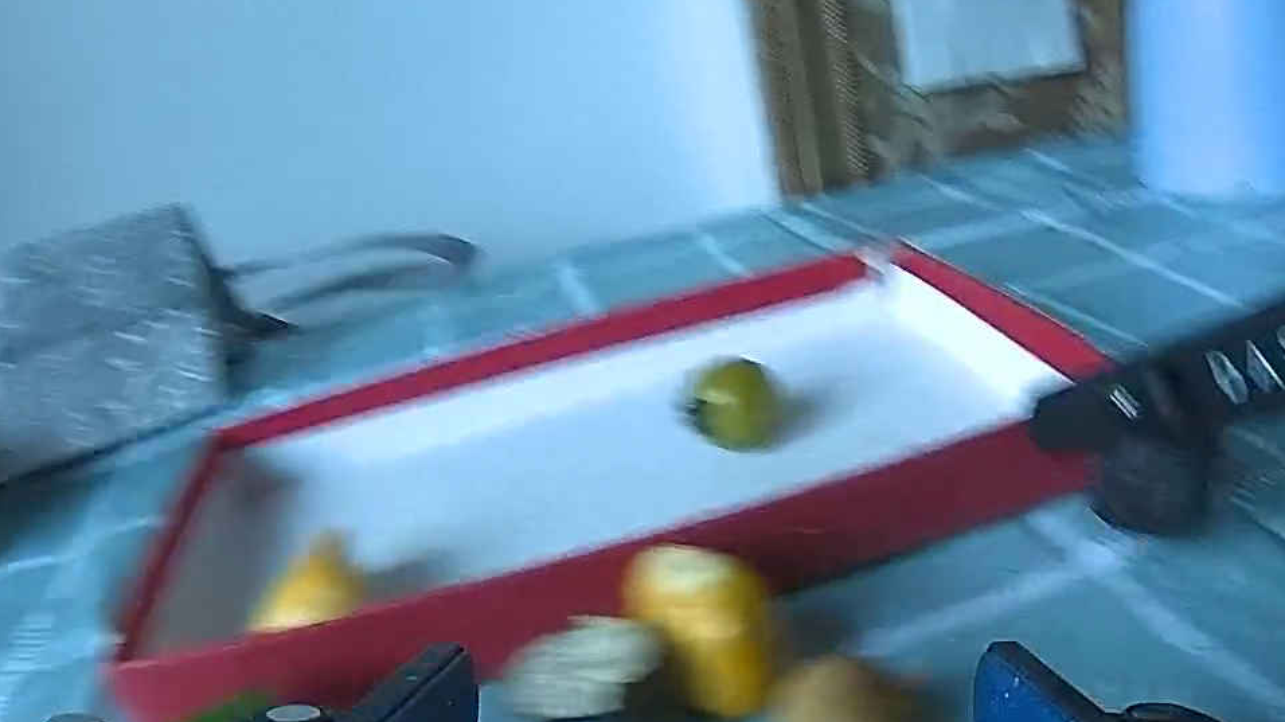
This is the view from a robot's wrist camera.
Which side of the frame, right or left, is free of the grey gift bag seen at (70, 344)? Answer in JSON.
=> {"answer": "right"}
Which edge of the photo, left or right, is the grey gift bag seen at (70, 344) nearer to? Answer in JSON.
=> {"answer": "left"}
